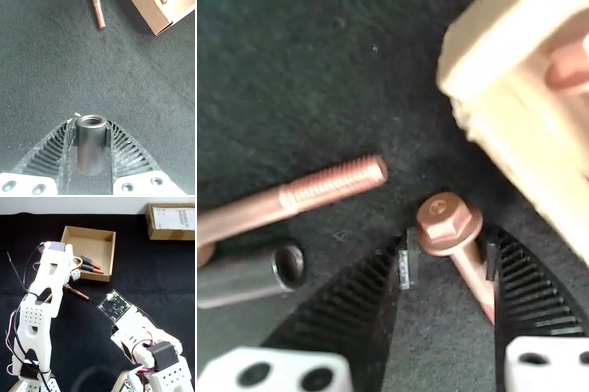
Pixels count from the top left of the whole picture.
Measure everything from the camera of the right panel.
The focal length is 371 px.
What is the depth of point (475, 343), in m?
0.157
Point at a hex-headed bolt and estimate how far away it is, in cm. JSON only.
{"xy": [448, 225], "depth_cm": 11.3}
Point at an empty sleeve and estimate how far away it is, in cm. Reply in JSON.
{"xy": [250, 276], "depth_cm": 12.8}
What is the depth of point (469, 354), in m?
0.161
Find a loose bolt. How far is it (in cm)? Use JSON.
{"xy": [315, 196], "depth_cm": 11.7}
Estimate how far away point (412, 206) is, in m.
0.128
